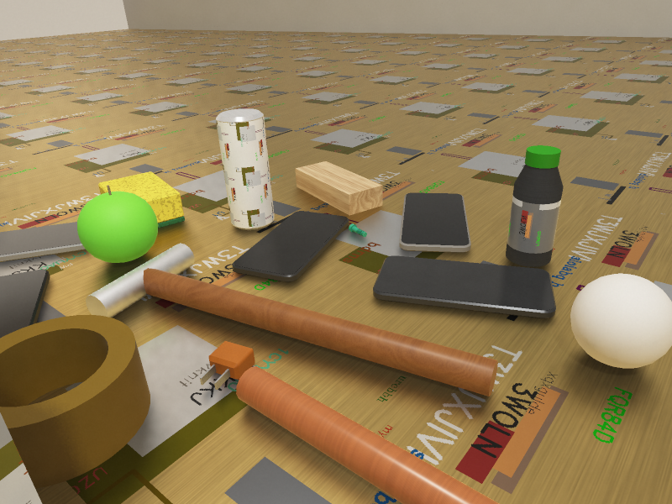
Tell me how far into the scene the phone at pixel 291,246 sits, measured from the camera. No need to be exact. The depth is 22 in.
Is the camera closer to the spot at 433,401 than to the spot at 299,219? yes
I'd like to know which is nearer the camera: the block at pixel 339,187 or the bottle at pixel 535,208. That would be the bottle.
